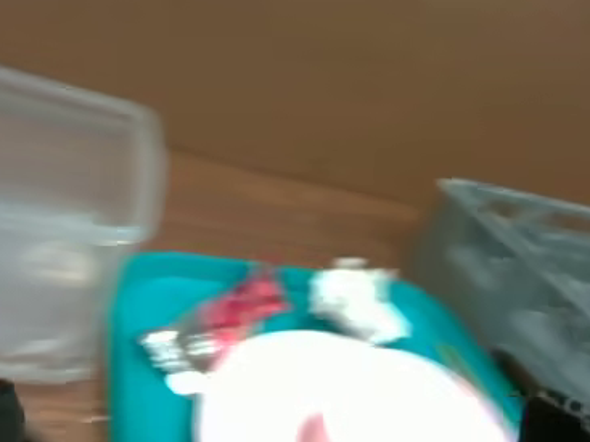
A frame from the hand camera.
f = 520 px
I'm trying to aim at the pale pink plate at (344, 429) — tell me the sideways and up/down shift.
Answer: right 1.6 in and down 6.4 in
